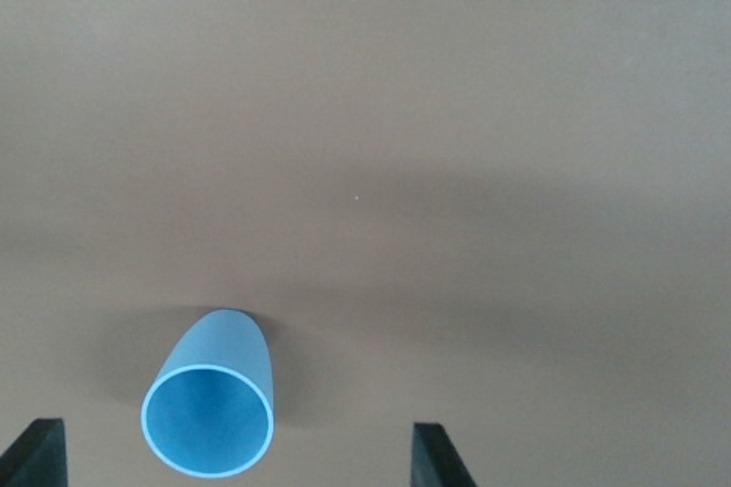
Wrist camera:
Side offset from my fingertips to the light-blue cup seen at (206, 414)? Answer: 39 mm to the left
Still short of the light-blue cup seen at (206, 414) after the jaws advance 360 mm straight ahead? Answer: No
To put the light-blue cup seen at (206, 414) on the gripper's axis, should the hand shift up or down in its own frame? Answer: Down
